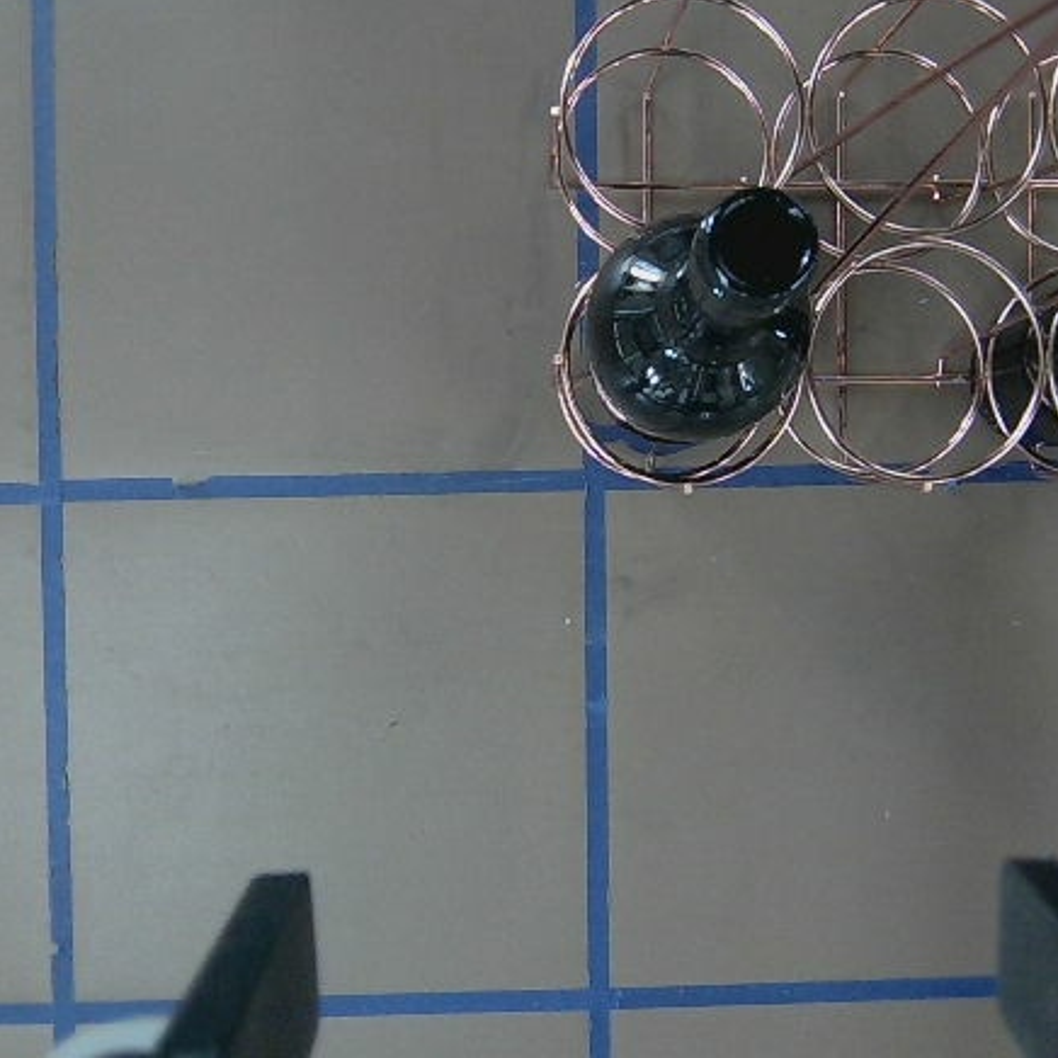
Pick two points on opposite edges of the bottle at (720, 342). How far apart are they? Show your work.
Physical span: about 6.8 cm
Endpoints: (671, 219), (753, 424)
Apparent span = sqrt((753 - 671)^2 + (424 - 219)^2) = 221 px
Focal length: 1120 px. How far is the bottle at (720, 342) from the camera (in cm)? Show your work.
Depth = focal length * physical span / apparent span = 1120 * 6.8 / 221 = 34.5 cm
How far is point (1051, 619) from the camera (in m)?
0.515
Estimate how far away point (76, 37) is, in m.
0.498
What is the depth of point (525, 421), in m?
0.508
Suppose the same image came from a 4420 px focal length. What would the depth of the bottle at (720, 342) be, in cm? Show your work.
Depth = focal length * physical span / apparent span = 4420 * 6.8 / 221 = 136.0 cm
